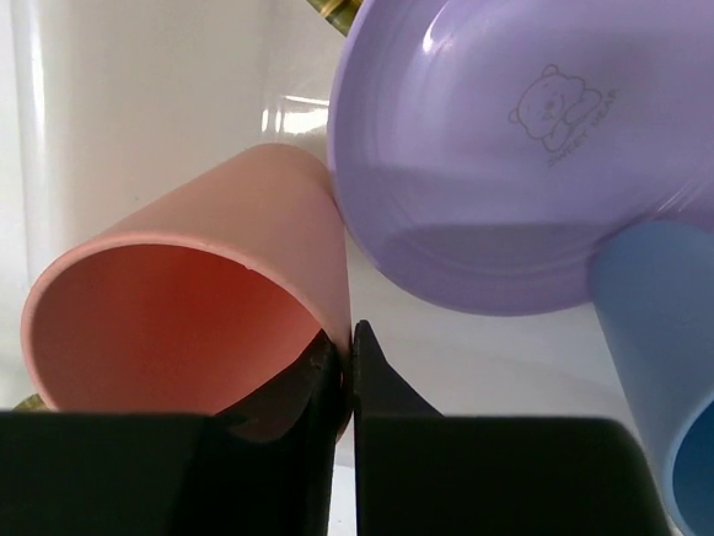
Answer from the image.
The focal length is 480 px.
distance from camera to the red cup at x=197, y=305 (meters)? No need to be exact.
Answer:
0.19 m
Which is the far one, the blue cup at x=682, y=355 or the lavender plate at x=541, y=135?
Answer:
The lavender plate
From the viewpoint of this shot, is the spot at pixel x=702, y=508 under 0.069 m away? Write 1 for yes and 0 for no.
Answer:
0
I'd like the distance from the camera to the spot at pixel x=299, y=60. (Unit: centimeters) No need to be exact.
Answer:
25 cm
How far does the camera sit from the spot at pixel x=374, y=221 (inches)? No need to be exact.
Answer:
8 in
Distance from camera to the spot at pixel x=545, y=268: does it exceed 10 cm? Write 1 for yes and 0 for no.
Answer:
1
